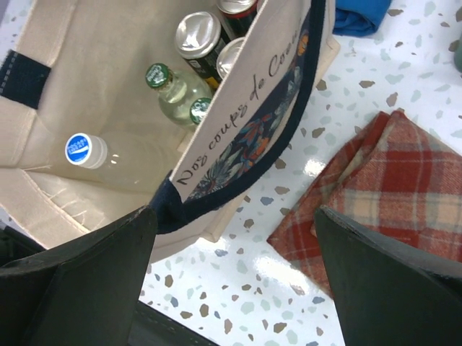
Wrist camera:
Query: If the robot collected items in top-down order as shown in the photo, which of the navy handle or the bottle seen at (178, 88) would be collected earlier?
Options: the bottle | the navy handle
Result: the bottle
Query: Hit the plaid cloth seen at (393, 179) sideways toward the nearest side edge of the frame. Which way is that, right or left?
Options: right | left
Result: right
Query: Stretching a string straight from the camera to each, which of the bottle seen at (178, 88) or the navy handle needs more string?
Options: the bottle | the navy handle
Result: the bottle
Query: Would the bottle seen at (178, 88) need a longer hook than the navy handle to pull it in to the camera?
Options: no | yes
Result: yes
